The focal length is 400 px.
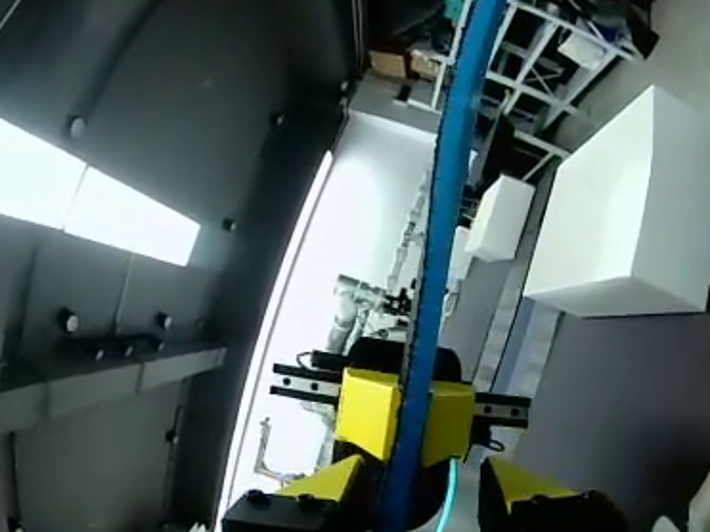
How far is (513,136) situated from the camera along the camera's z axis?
3.402 meters

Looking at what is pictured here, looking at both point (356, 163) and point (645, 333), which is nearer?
point (645, 333)

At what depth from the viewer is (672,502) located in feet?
0.963

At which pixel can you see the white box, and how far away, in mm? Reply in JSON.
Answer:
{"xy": [624, 205], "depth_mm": 432}

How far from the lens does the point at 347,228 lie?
16.261 ft

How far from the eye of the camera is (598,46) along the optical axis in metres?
2.534

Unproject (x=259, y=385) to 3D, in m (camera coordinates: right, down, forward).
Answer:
(-1.248, 1.471, 4.853)

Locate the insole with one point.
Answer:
(454, 167)

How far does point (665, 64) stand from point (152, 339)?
483.0 centimetres

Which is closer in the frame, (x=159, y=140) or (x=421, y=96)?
(x=159, y=140)

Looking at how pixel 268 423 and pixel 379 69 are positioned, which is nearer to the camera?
pixel 268 423

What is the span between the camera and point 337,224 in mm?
4982

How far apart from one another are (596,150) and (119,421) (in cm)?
433.2

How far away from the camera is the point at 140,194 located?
70.60 inches

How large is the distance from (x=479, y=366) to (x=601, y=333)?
2.648 ft

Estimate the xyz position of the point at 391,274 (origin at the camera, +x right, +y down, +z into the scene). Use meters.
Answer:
(0.367, 0.086, 4.064)

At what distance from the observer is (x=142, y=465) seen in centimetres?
386.1

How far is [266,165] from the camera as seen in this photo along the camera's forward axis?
5.087 meters

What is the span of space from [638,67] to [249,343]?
5.028m
